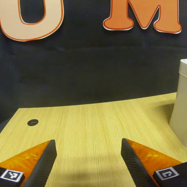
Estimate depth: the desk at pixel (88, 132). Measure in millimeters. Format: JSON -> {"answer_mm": 491}
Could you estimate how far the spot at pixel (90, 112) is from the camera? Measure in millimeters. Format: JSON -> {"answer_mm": 600}
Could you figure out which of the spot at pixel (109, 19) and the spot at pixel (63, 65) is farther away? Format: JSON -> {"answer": "spot at pixel (63, 65)"}
